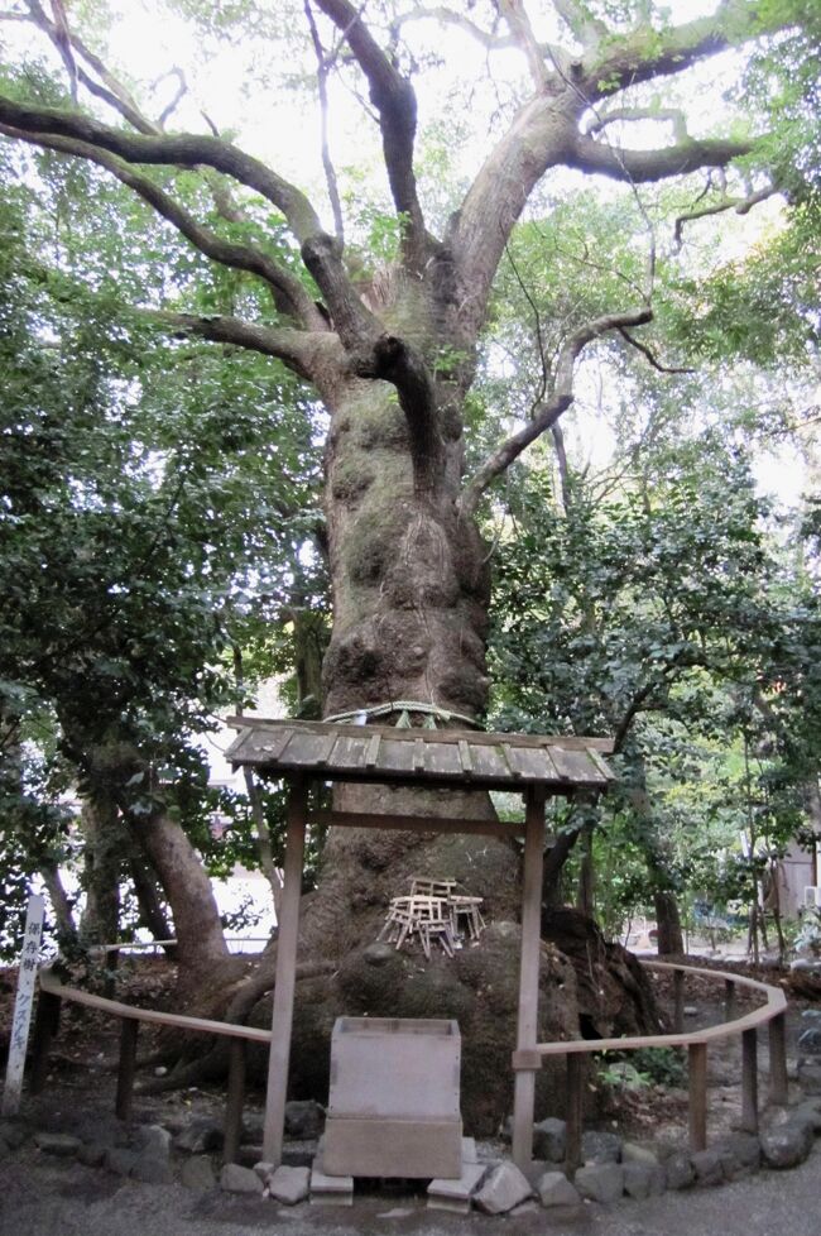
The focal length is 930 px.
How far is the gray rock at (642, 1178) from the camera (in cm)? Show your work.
Opposite edges: (622, 1180), (664, 1180)
Real size ≈ 19.5 cm
Size in the image = 664 - 622 = 42 px
Depth = focal length · real size / size in the image = 930 · 19.5 / 42 = 431.8 cm
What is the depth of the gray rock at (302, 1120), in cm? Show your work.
Opposite edges: (284, 1120), (324, 1120)
Real size ≈ 21.4 cm
Size in the image = 324 - 284 = 40 px
Depth = focal length · real size / size in the image = 930 · 21.4 / 40 = 497.6 cm
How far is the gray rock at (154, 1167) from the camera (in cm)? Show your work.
Opposite edges: (131, 1170), (172, 1170)
Real size ≈ 19.4 cm
Size in the image = 172 - 131 = 41 px
Depth = focal length · real size / size in the image = 930 · 19.4 / 41 = 440.0 cm
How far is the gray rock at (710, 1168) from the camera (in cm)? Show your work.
Opposite edges: (704, 1149), (712, 1186)
Real size ≈ 18.2 cm
Size in the image = √((712 - 704)² + (1186 - 1149)²) = 38 px
Depth = focal length · real size / size in the image = 930 · 18.2 / 38 = 445.4 cm
